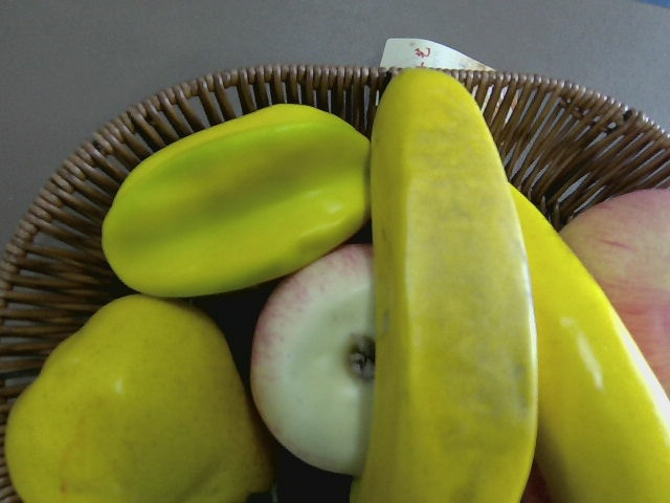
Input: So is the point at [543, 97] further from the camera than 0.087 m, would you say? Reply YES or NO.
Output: YES.
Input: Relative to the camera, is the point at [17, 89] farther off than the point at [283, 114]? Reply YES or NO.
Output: YES.
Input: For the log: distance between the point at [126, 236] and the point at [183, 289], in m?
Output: 0.026 m.
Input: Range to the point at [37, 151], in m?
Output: 0.221 m.
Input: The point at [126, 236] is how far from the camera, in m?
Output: 0.158 m.
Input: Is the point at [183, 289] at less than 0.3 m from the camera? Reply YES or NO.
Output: YES.
